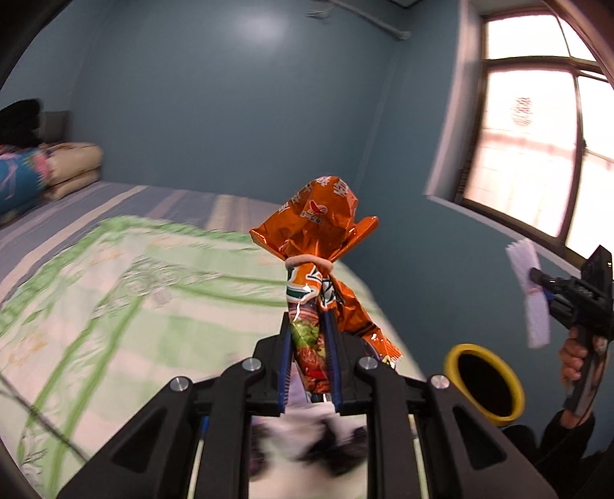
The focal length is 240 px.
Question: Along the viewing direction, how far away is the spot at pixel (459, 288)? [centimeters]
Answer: 73.7 cm

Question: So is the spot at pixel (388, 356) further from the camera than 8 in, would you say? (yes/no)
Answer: No

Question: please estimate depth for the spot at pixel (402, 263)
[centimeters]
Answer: 110.0 cm

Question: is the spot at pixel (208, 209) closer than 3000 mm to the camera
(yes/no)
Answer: Yes

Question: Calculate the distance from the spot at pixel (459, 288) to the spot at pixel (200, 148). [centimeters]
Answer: 171.4 cm

